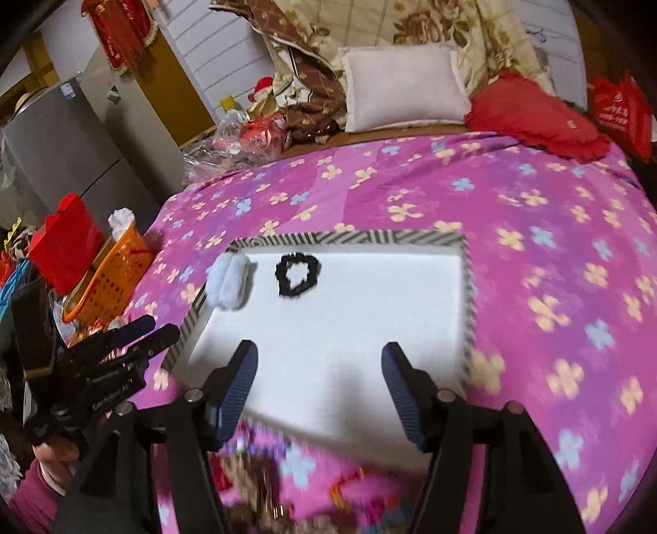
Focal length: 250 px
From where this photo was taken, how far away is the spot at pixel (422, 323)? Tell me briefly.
From where the picture was taken, the spot at pixel (422, 323) is about 22.5 centimeters away.
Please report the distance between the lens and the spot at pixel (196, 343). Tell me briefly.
Seen from the camera, the spot at pixel (196, 343) lies at a depth of 31.5 centimeters.
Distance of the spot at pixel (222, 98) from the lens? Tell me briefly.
The distance between the lens and the spot at pixel (222, 98) is 89.6 centimeters.
